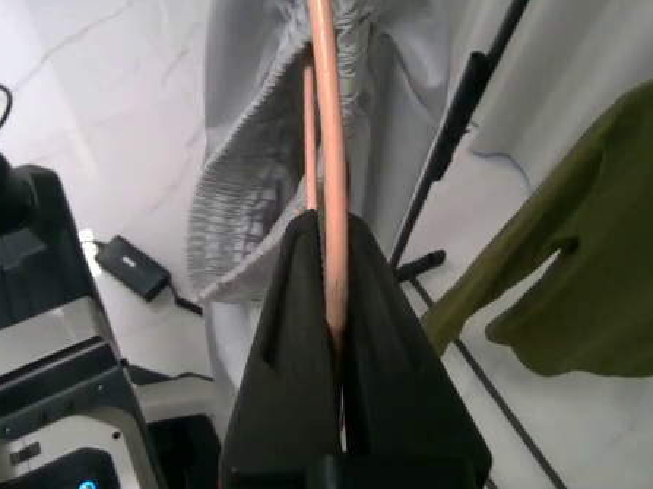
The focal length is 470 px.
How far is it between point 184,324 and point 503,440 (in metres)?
0.831

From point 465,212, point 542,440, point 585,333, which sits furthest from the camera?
point 465,212

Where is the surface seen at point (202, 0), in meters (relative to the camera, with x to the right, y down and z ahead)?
(-0.518, -1.018, 1.894)

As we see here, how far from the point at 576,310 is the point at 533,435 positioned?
2.013ft

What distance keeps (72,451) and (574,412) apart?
1.182m

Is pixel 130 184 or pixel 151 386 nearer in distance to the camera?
pixel 151 386

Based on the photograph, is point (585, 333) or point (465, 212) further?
point (465, 212)

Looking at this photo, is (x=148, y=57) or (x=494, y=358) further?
(x=148, y=57)

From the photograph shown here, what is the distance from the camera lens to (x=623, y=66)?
3.860 ft

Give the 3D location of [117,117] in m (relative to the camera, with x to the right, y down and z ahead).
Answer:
(-0.709, -0.432, 1.526)

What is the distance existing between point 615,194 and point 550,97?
1025 mm

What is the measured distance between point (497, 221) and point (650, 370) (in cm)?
75.3

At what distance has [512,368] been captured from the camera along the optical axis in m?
1.256

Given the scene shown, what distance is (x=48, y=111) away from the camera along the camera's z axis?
1509 millimetres

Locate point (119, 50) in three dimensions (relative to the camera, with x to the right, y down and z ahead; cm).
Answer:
(-78.6, -73.8, 169.6)

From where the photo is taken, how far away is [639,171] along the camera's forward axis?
19.49 inches

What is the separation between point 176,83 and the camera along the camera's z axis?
163.4 cm

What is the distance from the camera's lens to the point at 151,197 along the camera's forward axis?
4.526 feet

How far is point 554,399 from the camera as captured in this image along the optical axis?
1224 millimetres

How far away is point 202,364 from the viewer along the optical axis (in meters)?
1.154

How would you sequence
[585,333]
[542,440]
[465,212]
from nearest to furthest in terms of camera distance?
[585,333]
[542,440]
[465,212]

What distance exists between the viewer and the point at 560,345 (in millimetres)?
775

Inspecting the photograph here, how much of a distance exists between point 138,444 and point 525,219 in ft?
1.628
